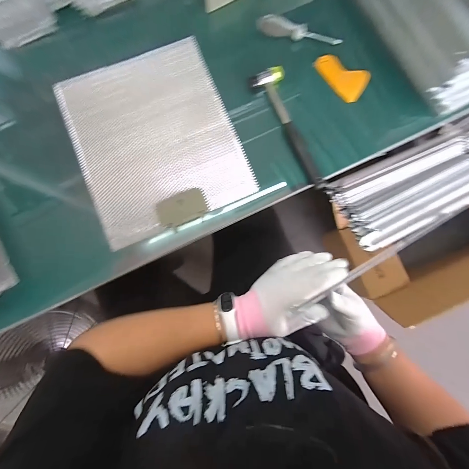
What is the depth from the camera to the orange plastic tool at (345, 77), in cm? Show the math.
Edges: (314, 62), (365, 88)
True size parallel to the image plane ≈ 11.4 cm
Apparent size = √((365 - 314)² + (88 - 62)²) = 57 px
Focal length ≈ 240 px
Depth = focal length · true size / apparent size = 240 · 11.4 / 57 = 48.0 cm
